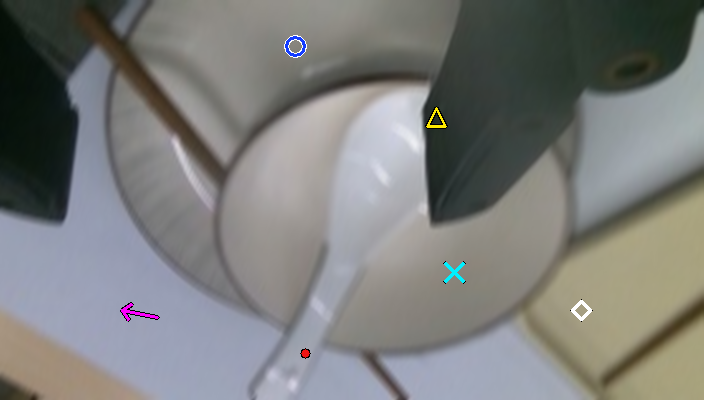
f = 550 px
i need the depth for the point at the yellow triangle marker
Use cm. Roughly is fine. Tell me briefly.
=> About 9cm.
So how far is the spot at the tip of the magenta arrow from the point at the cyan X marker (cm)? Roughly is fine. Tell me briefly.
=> 20cm or so.
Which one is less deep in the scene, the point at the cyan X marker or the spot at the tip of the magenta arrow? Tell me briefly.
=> The point at the cyan X marker, it seems.
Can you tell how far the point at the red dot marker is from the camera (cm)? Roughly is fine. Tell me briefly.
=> Roughly 21cm from the viewpoint.
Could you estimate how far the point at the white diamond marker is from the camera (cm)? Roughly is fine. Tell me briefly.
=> About 30cm.
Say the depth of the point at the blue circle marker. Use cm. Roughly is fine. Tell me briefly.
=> Looks like 21cm.
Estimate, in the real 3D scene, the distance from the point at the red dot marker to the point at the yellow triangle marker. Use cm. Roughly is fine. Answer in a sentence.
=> That's roughly 14cm.
